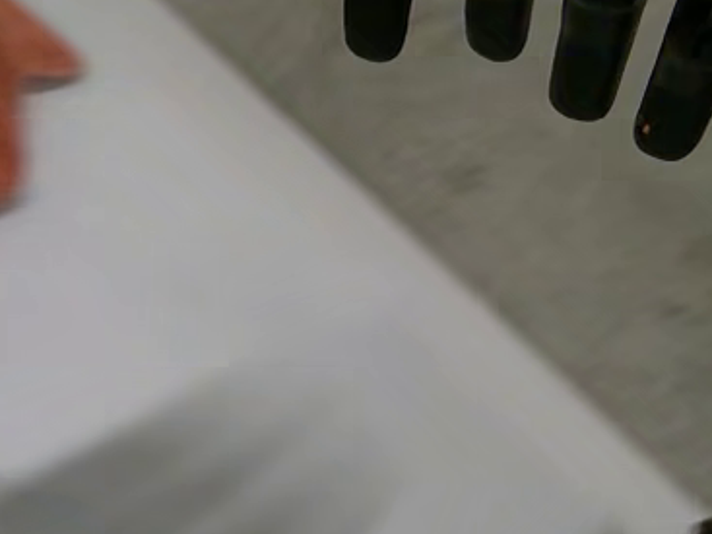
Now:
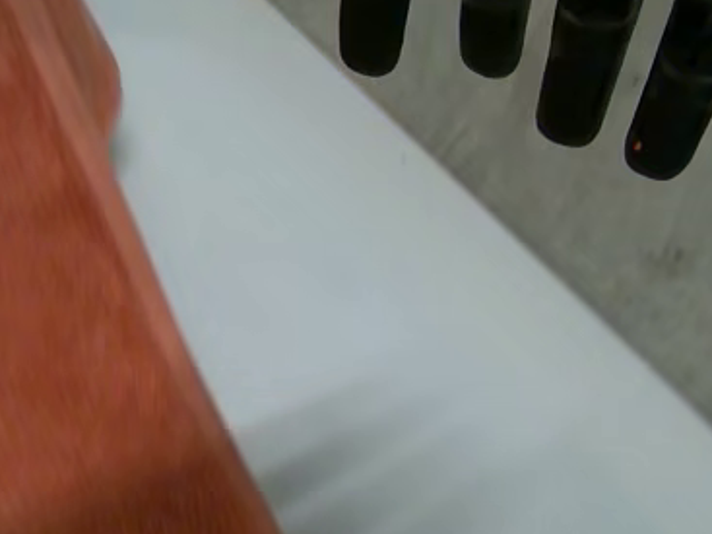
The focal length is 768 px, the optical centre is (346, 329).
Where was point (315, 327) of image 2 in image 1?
[156, 207]
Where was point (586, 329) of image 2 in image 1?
[395, 238]
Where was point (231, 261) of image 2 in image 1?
[68, 142]
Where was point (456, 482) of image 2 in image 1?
[297, 343]
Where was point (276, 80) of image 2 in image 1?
out of view
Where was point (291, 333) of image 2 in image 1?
[135, 209]
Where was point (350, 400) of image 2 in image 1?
[196, 270]
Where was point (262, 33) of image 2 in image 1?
out of view
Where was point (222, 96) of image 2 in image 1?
out of view
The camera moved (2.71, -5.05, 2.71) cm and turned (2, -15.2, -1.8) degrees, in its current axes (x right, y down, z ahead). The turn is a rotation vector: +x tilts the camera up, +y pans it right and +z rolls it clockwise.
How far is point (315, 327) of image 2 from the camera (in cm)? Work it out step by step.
Same point in image 1: (156, 207)
Lens distortion: small
Corrected for the turn = (156, 207) rotated by (-2, 15.2, 1.8) degrees = (367, 235)
Disparity in y = 235 - 327 = -92 px
Pixels from centre = 235 - 329 = -94 px
Depth = (focal length * move down - pixels from centre * move ahead) / disparity = (768 * (-5.05) - (-94) * 2.71) / (-92) = (-3878.4 - (-254.74)) / (-92) = -3623.66 / (-92) = 39.4 cm
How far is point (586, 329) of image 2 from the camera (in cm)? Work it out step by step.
Same point in image 1: (395, 238)
Lens distortion: small
Corrected for the turn = (395, 238) rotated by (-2, 15.2, 1.8) degrees = (610, 266)
Disparity in y = 266 - 329 = -63 px
Pixels from centre = 266 - 329 = -63 px
Depth = (focal length * move down - pixels from centre * move ahead) / disparity = (768 * (-5.05) - (-63) * 2.71) / (-63) = (-3878.4 - (-170.73)) / (-63) = -3707.67 / (-63) = 58.9 cm
